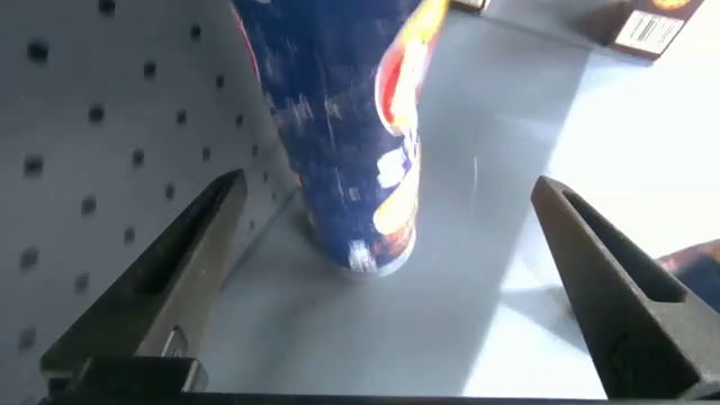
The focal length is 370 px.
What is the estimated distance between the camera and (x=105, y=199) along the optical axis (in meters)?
0.142

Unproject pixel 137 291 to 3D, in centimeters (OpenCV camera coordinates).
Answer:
(-4.7, 1.8, 7.8)

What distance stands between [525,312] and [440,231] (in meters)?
0.070

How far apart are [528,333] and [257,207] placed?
177 mm

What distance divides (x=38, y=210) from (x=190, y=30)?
8.4 cm

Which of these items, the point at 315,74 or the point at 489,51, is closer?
the point at 315,74

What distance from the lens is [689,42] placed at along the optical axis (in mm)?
350

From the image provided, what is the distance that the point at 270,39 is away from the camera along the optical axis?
0.106 m

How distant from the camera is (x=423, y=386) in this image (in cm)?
20.1

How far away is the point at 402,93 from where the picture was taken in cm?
12.2

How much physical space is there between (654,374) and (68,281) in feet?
0.606

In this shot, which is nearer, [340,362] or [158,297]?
[158,297]

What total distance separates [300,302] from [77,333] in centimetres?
16.2

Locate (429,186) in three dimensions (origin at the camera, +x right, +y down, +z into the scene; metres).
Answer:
(0.048, -0.015, 0.268)

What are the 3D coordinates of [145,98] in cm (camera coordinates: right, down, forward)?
(-8.2, -4.1, 14.0)

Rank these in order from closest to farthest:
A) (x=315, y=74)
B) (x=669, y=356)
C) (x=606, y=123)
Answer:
(x=669, y=356)
(x=315, y=74)
(x=606, y=123)

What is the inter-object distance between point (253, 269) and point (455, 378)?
0.135m

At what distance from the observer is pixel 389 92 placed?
0.118 m

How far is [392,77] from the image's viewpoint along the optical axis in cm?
11.3

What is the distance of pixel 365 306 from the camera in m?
0.223

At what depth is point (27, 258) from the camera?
0.127 metres

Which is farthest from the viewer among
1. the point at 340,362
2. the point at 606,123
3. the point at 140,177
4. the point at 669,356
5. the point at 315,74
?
the point at 606,123

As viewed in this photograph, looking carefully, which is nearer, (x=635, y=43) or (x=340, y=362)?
(x=340, y=362)
